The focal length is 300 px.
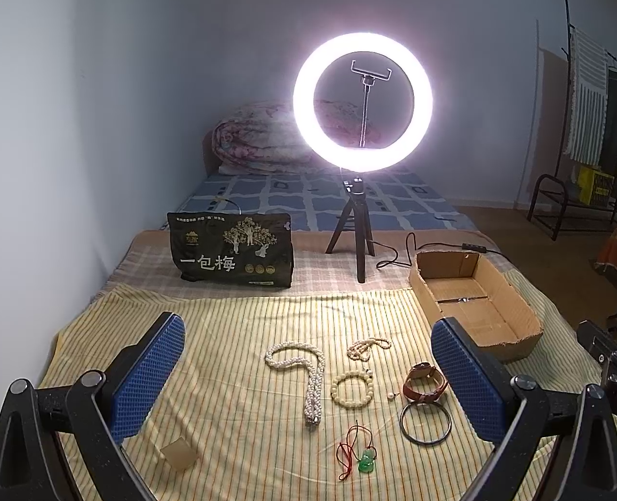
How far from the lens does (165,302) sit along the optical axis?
1.643ft

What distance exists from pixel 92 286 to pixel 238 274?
31.6 cm

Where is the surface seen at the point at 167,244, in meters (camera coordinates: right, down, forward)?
(-0.350, -0.011, 0.685)

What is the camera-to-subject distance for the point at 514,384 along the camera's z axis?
6.4 cm

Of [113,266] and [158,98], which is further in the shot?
[158,98]

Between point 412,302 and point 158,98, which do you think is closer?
point 412,302

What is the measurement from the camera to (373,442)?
0.299 metres

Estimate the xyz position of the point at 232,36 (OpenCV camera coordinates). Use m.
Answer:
(-0.442, -1.243, 1.374)

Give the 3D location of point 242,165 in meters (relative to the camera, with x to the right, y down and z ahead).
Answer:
(-0.294, -0.374, 1.269)

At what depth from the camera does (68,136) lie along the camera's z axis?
38.1 centimetres

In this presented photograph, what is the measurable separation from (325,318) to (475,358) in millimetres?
426

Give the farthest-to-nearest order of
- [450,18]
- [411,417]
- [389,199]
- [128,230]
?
1. [450,18]
2. [389,199]
3. [128,230]
4. [411,417]

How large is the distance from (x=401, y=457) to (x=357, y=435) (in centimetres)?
6.2

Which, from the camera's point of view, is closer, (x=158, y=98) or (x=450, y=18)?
(x=158, y=98)

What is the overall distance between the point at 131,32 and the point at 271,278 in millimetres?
706

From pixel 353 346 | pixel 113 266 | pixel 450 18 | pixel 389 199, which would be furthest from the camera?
pixel 450 18

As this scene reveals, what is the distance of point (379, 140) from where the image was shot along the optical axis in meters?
0.516

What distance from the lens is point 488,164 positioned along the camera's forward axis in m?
1.827

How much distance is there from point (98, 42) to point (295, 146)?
94.1 centimetres

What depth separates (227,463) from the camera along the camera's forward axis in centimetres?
27.0

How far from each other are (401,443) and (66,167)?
2.207 feet

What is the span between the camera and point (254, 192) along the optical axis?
1.101 m

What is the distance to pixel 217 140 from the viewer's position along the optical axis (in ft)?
3.890
